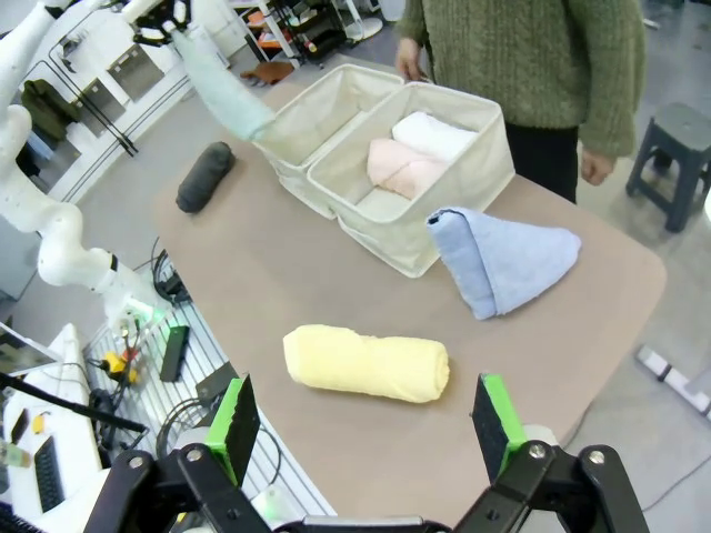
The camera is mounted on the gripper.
1. Suppose the yellow roll at (367, 364) stays put and the stool at (667, 146) gets nudged toward it. Seen from the camera, does the stool at (667, 146) slide right or left?
Left
2. To bring the yellow roll at (367, 364) horizontally closer to the stool at (667, 146), is moving it rightward in the image the wrong way?
No
3. If objects were handed over in order from the top of the image to the bottom, which of the yellow roll at (367, 364) or the stool at (667, 146) would be handed over first?
The stool
